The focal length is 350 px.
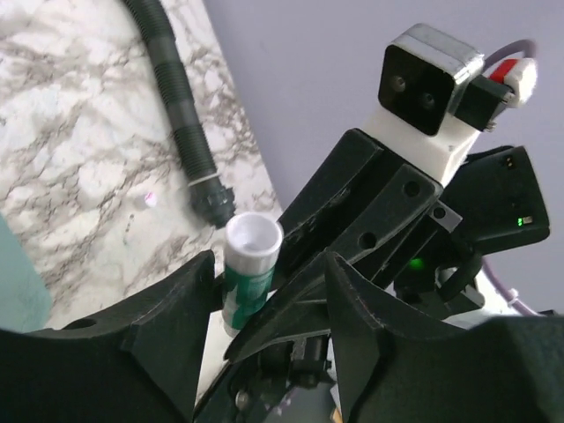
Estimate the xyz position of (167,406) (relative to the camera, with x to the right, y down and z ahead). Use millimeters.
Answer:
(-30, 49, 88)

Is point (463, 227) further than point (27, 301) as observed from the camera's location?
No

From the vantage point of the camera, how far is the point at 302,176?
783 millimetres

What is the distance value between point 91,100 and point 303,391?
664mm

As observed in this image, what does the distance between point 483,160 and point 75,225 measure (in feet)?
1.328

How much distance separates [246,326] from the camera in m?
0.152

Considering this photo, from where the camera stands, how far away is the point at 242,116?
2.406 ft

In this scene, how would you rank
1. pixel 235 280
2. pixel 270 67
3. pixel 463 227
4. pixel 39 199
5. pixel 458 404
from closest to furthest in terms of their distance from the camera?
pixel 458 404, pixel 235 280, pixel 463 227, pixel 39 199, pixel 270 67

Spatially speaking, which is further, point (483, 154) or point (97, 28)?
point (97, 28)

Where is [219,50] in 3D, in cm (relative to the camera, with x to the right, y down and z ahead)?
(-13.4, -34.0, 70.8)

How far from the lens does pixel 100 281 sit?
39.9 centimetres

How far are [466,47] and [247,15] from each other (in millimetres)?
645

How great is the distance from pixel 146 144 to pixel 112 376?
488 millimetres

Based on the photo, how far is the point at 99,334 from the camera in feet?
0.204

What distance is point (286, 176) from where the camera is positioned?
2.621 ft

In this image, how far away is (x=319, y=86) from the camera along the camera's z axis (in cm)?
69.3

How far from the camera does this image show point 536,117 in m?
0.572

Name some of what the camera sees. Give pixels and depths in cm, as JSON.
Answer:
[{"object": "black ribbed hose", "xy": [177, 106], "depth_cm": 52.3}]
